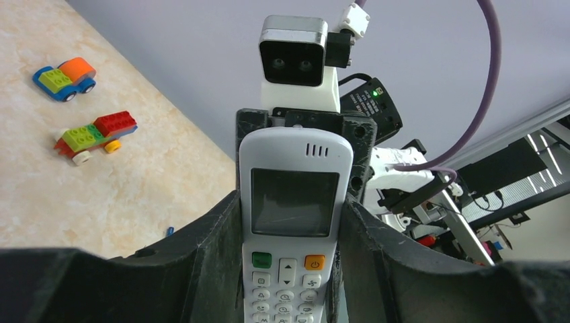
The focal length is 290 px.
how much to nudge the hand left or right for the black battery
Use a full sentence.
Laterally, the black battery lies away from the gripper tips by 7.5 centimetres right.
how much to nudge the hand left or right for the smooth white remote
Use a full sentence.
Laterally, the smooth white remote lies away from the gripper tips by 0.3 centimetres right.
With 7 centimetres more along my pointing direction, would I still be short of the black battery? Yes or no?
yes
